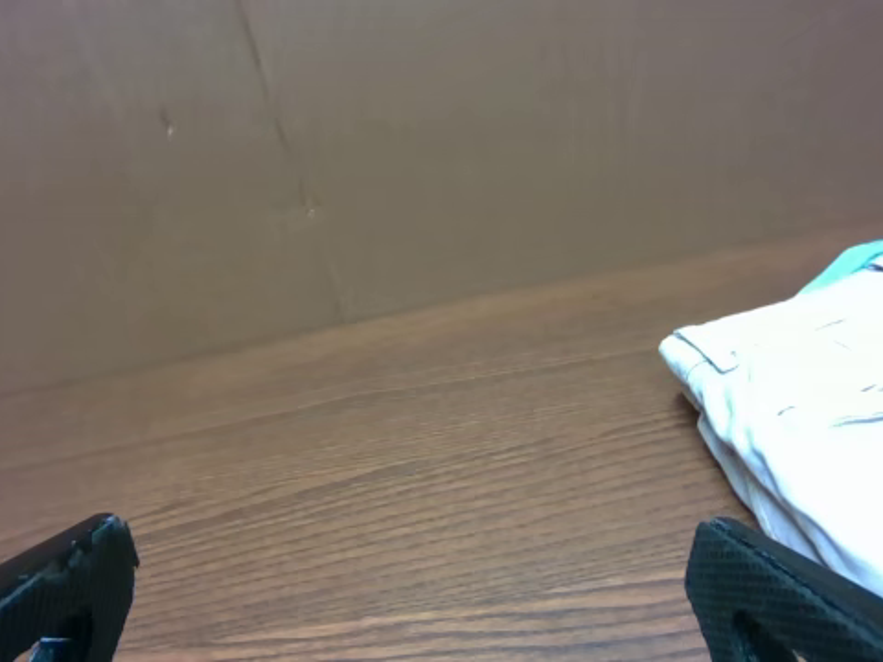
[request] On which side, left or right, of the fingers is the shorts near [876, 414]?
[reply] right
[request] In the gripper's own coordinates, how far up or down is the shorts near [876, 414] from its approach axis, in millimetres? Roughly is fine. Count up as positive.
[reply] -86
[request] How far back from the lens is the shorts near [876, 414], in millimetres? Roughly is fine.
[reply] 287
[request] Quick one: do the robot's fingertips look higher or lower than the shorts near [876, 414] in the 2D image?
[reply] lower
